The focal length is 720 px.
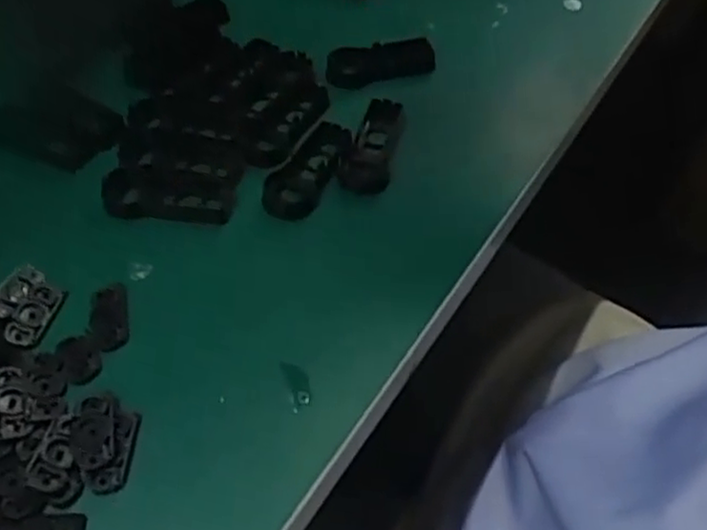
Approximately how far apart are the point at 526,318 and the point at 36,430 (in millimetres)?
353

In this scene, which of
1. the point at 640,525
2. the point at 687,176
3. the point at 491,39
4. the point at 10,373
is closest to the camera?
the point at 10,373

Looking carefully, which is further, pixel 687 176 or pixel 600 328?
pixel 687 176

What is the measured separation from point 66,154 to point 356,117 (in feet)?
0.439

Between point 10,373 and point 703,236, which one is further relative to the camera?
point 703,236

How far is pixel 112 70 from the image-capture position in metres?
0.359

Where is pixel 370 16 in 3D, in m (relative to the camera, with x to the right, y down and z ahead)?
(0.009, -0.135, 0.392)

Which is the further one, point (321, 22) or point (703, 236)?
point (703, 236)

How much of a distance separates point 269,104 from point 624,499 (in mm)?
242

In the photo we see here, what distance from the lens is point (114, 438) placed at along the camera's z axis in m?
0.240

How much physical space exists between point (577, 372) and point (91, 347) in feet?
0.997

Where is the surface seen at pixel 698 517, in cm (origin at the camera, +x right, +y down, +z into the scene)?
(13.9, 10.2, 29.4)

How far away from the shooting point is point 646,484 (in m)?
0.321

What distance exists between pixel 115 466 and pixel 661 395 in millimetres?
290

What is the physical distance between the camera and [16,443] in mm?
237

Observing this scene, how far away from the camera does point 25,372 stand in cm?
25.4

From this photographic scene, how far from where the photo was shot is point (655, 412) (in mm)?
378

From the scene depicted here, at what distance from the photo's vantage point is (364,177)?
319 mm

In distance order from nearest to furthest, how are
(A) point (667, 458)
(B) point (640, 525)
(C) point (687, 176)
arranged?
(B) point (640, 525) < (A) point (667, 458) < (C) point (687, 176)

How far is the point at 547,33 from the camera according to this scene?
0.420 metres

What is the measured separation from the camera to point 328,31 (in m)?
0.417

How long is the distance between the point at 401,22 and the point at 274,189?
13.9 cm

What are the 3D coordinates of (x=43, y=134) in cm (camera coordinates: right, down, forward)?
(-14.3, -6.0, 32.9)
